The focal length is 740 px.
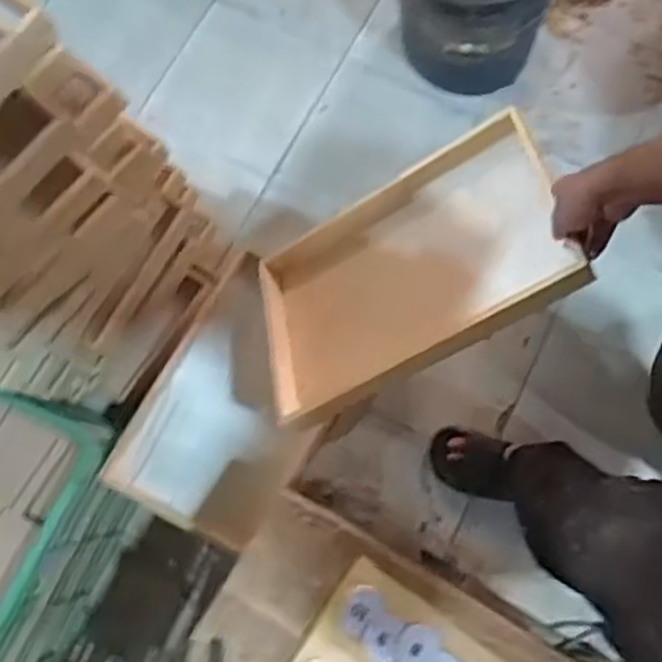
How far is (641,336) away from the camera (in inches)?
49.71

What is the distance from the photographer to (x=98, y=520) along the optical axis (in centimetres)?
119.0

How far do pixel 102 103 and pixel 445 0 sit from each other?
1.944 feet

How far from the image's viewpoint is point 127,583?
4.325ft

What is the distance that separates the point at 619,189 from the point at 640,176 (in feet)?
0.088

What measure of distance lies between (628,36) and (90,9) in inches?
44.47

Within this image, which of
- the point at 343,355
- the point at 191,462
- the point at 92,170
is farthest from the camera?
the point at 191,462

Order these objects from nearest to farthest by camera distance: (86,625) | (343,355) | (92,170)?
(92,170) → (343,355) → (86,625)

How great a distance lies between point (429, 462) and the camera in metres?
1.291

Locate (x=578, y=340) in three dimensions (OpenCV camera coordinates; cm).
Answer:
(44.4, 1.4, 127.6)

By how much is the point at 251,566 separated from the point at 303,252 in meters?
0.380

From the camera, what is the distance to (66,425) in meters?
1.109

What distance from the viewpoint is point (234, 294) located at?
3.706 feet

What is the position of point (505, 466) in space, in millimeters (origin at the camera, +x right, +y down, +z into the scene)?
(285, 212, 1178)

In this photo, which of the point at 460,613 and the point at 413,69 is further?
the point at 413,69

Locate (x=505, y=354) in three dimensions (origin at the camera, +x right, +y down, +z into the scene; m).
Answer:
(0.317, 0.037, 1.299)

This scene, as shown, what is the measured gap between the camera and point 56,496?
3.701 ft

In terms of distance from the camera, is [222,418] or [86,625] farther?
[86,625]

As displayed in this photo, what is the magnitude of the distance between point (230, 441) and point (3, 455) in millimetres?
322

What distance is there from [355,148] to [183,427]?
677 mm

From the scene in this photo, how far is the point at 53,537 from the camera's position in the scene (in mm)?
1110

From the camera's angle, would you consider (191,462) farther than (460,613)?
Yes

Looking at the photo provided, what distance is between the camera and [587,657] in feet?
3.714
